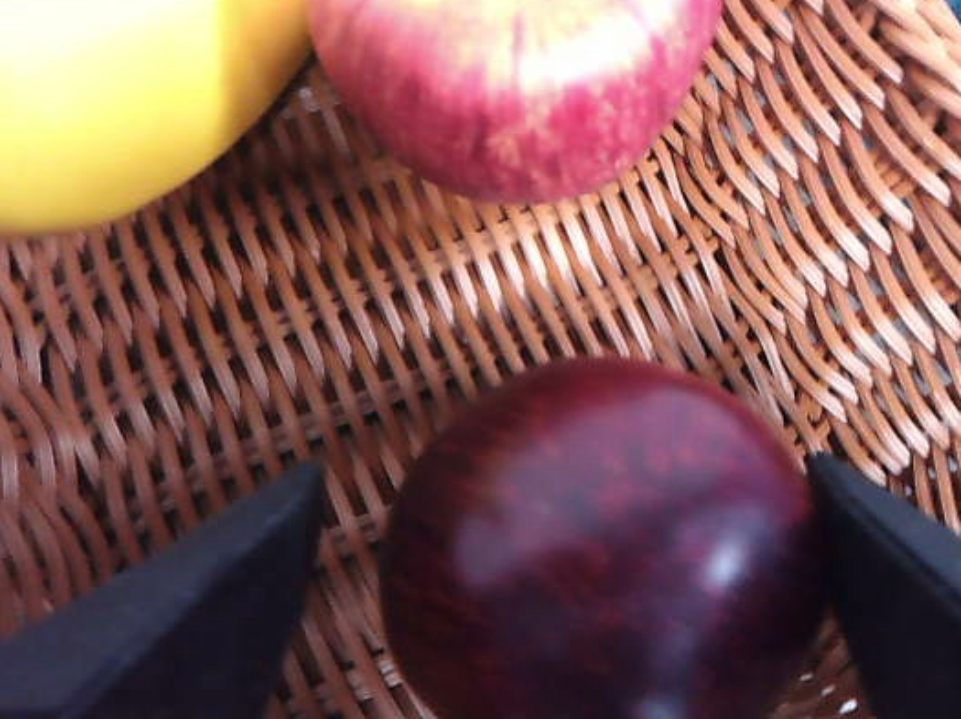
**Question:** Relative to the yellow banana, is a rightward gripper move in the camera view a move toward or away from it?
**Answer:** away from

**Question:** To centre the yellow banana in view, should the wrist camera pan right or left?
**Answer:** left

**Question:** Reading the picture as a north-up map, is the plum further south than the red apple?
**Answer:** yes

